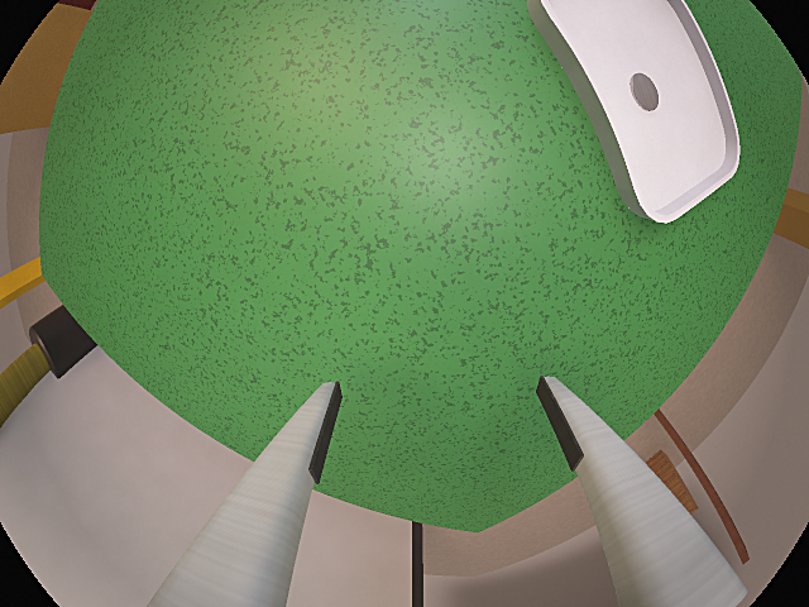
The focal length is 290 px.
(1) What vertical offset, in the gripper frame, lies between the coin and the gripper's approach axis? (in mm)
Solution: 128 millimetres up
(2) How far is point (574, 122) laterally from where the fingertips are? (in mm)
Solution: 56 millimetres right
(3) Specify the displacement of the fingertips to point (207, 301), resolved along the gripper's left-right, up-down and forward-back axes. (in mm)
Solution: 118 millimetres left / 18 millimetres up / 35 millimetres forward
(4) Q: how far are the fingertips from point (125, 383)? (in mm)
Solution: 424 millimetres
